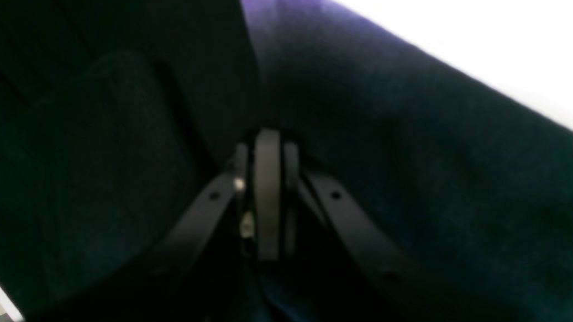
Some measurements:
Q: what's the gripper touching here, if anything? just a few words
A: dark, folded fabric
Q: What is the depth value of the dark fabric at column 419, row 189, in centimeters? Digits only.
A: 11.4
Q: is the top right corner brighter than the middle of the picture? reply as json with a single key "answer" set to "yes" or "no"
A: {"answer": "yes"}
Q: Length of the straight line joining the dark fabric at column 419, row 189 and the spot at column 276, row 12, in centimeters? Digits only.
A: 8.5
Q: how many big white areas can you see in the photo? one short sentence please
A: there is one big white area.
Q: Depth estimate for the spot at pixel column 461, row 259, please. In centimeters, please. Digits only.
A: 11.3
